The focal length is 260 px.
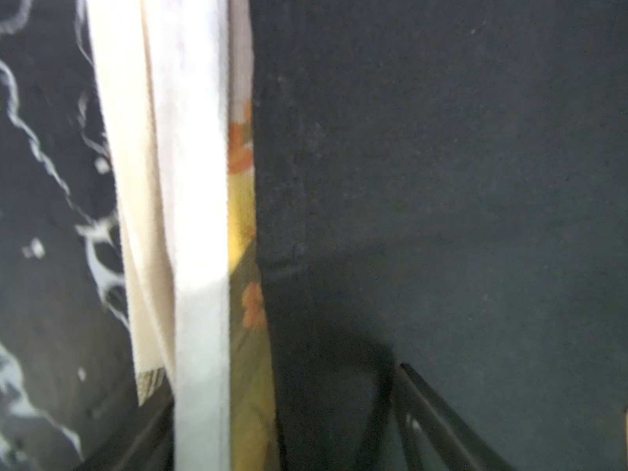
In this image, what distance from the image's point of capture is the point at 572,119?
112mm

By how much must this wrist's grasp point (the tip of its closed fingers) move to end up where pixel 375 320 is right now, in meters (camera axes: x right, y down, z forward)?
(0.029, -0.019, 0.004)

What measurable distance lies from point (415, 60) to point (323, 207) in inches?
2.25

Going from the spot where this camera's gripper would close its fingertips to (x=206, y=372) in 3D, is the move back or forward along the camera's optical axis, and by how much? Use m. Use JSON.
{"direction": "back", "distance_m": 0.029}

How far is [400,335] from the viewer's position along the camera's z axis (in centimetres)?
10.3

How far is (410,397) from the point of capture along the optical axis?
3.32 inches

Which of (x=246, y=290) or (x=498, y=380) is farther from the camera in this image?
(x=498, y=380)

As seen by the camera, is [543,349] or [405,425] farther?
[543,349]

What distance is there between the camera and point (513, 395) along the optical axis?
0.385ft

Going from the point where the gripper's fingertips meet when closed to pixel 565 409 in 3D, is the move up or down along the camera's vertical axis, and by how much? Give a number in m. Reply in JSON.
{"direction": "down", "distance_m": 0.022}

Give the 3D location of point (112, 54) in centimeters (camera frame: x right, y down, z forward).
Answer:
(-5.7, -4.8, 7.0)

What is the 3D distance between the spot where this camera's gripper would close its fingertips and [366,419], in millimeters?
31

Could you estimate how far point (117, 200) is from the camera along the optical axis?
0.273 ft

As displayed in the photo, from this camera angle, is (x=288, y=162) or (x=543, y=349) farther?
(x=543, y=349)

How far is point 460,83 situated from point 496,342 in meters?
0.10

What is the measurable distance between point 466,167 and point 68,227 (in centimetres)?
13.7

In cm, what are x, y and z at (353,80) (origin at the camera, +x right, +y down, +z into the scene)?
(1.3, -4.8, 8.7)

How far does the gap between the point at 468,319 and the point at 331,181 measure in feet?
0.25

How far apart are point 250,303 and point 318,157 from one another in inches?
1.94

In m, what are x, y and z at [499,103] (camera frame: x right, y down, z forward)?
(0.068, -0.046, 0.102)

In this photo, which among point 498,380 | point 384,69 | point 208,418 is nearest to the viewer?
point 208,418

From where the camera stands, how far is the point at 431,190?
3.84 inches

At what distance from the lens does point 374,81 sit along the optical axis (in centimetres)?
8.9

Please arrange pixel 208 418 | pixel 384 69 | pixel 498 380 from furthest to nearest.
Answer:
pixel 498 380
pixel 384 69
pixel 208 418

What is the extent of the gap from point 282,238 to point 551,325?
11.9cm

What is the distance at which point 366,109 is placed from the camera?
0.09 m

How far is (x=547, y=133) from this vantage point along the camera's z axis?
109 millimetres
